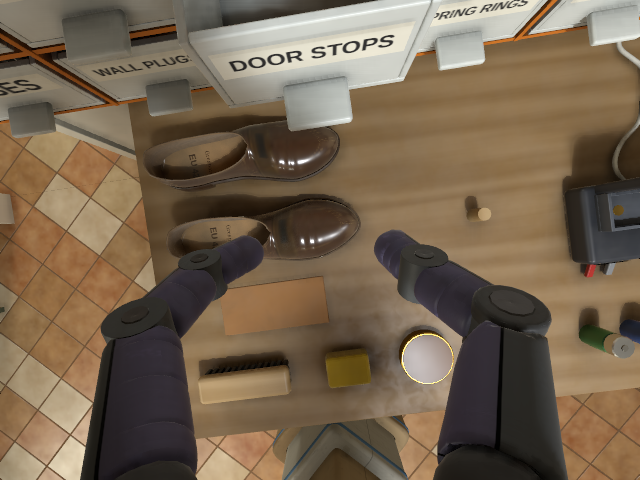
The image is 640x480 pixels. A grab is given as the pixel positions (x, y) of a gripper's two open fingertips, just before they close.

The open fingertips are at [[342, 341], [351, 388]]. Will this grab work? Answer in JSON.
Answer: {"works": true}

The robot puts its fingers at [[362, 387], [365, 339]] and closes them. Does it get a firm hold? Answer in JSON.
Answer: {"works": true}

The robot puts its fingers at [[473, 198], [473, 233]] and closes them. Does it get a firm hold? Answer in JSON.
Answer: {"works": true}

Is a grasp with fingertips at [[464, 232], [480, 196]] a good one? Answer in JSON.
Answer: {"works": true}

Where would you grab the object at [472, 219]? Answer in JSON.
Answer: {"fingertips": [[473, 203], [476, 228]]}

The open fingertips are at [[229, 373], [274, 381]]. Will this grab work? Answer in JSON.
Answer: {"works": false, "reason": "too_narrow"}

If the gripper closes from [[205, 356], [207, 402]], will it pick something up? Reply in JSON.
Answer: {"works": false, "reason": "off_balance"}

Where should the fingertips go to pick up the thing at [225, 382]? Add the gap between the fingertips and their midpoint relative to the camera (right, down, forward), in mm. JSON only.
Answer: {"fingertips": [[243, 354], [245, 401]], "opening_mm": 81, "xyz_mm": [-127, 234, 493]}

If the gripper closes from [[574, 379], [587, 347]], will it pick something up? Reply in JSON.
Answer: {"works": false, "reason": "finger_hits_object"}

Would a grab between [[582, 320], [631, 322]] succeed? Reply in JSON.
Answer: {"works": false, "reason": "slips"}

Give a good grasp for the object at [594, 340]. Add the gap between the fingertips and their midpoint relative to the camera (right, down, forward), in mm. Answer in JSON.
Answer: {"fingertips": [[597, 356], [611, 324]], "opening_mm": 54, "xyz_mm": [440, 155, 450]}

